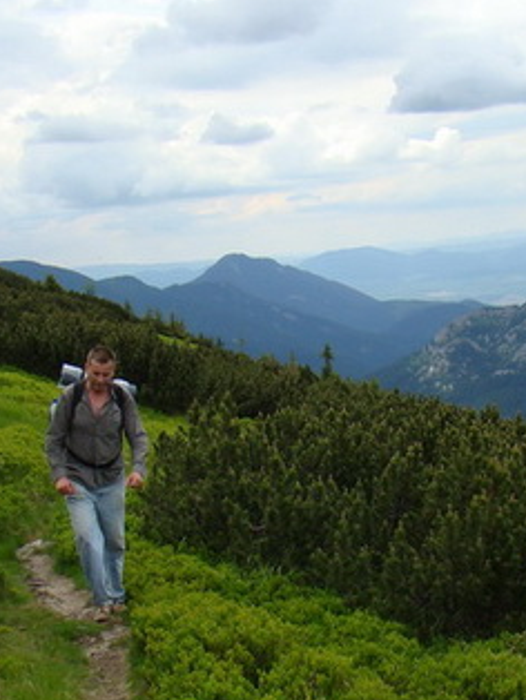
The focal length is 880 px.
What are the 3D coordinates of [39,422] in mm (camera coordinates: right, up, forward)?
(-4415, -1479, 17419)

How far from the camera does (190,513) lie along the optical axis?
37.8 feet

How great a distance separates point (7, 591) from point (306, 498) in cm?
366

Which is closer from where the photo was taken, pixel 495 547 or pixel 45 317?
pixel 495 547

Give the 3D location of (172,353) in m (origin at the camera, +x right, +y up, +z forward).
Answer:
(-2.49, -0.16, 24.44)

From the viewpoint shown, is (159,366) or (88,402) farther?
(159,366)

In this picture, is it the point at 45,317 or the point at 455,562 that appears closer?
the point at 455,562

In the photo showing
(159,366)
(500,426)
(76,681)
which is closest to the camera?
(76,681)

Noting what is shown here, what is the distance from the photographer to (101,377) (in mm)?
9412

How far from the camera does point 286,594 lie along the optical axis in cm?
977

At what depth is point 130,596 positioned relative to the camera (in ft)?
31.4

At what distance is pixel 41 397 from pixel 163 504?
8501 millimetres

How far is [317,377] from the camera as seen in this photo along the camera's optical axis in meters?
24.4

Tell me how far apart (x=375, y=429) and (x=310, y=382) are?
11.6m

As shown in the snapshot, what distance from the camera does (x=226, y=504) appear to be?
36.4 feet

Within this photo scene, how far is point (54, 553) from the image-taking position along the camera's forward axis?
1135cm

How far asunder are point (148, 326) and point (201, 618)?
22025mm

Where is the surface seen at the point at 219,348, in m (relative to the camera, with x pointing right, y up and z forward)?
(-1.54, -0.04, 31.67)

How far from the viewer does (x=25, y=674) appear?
23.7 ft

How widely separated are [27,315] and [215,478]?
1514cm

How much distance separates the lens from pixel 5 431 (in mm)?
15990

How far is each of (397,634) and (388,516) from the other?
6.47ft

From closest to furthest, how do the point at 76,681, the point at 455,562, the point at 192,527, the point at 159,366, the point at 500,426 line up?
1. the point at 76,681
2. the point at 455,562
3. the point at 192,527
4. the point at 500,426
5. the point at 159,366
